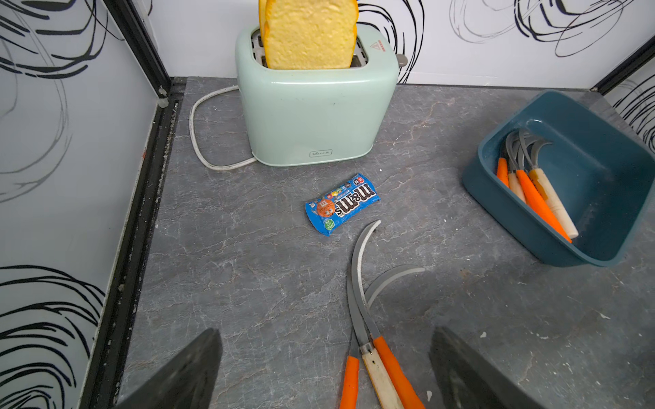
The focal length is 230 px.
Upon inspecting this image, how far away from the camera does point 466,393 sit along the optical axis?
0.07m

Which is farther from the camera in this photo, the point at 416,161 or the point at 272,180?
the point at 416,161

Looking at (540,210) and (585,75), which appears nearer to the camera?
(540,210)

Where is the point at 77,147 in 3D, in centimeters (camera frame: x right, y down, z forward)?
(-33.2, -7.4, 30.7)

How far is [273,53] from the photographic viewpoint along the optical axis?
26.6 cm

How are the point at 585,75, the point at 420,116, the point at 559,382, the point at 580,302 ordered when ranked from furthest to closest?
1. the point at 585,75
2. the point at 420,116
3. the point at 580,302
4. the point at 559,382

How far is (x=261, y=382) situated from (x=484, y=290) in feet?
1.14

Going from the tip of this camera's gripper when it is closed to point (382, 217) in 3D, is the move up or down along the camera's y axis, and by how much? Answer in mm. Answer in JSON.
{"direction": "up", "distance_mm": 31}

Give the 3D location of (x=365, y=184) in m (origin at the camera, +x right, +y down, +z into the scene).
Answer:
(0.071, -0.036, 0.403)

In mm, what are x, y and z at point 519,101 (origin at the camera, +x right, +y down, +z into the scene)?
(503, -254, 591)

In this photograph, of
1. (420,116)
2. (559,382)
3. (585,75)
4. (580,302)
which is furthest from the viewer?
(585,75)

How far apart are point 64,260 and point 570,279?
29.39 inches

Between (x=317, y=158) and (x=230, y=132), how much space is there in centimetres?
17.8

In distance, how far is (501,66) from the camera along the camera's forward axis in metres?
0.59

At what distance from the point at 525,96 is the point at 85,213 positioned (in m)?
0.95

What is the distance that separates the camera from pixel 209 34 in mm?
458

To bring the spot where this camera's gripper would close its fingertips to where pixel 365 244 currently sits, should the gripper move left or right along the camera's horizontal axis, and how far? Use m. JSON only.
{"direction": "right", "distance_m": 0.065}

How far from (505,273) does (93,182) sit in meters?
0.65

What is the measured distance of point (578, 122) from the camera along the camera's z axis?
0.50 meters

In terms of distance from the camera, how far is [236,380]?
27.3 cm

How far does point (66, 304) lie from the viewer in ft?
0.91

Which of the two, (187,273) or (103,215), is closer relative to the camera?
(187,273)

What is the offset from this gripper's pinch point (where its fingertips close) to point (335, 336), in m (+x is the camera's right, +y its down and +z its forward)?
(0.014, 0.113, 0.211)

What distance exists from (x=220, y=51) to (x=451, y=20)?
1.646ft

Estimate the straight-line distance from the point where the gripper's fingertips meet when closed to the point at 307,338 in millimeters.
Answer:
236

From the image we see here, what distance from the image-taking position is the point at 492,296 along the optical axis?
0.36 metres

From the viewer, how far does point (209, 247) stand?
33.6 cm
